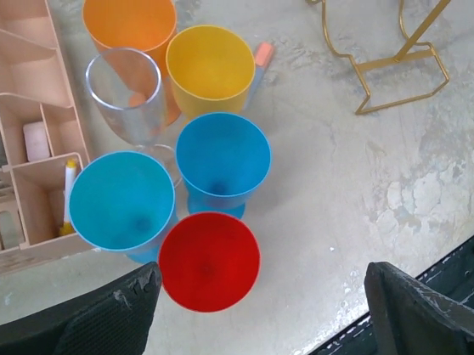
Input: If a scanner moves across this frame right to left, which of the lighter teal goblet near (121, 202) or the red plastic goblet near (208, 261) gets scanned earlier?
a: the red plastic goblet
b: the lighter teal goblet
Output: a: the red plastic goblet
Input: To place a cup beside the yellow goblet near (210, 70) on the side away from the lighter teal goblet near (121, 202), should it go left or right of the yellow goblet near (210, 70) in the image?
a: right
b: left
Output: a: right
Input: Turn this photo upside down. Is the yellow goblet near (210, 70) then to the right or left of the gripper?
a: left
b: right
Output: b: right
Input: To crop away whatever lies beyond the blue goblet near (222, 162), on the side opposite the orange goblet near (133, 22), which edge of the image would you trim, left or right?
a: left
b: right
Output: b: right
Input: Working up from the photo's lower edge, would the yellow goblet near (210, 70) be met sooner than the lighter teal goblet near (121, 202)?
a: yes
b: no
Output: b: no
Input: If the camera image were accidentally flipped horizontally twice, which side of the gripper would the red plastic goblet near (208, 261) be on, right or left?
a: left
b: right
Output: a: left
